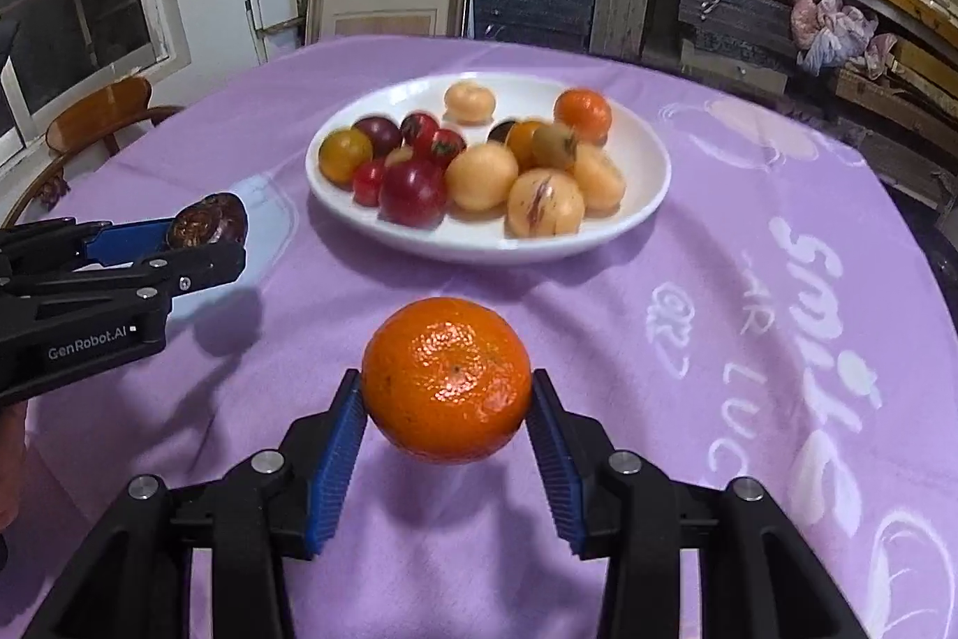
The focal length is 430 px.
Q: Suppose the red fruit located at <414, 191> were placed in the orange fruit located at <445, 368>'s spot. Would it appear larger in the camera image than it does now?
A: yes
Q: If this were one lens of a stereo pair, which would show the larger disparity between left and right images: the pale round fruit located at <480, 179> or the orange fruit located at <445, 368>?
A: the orange fruit
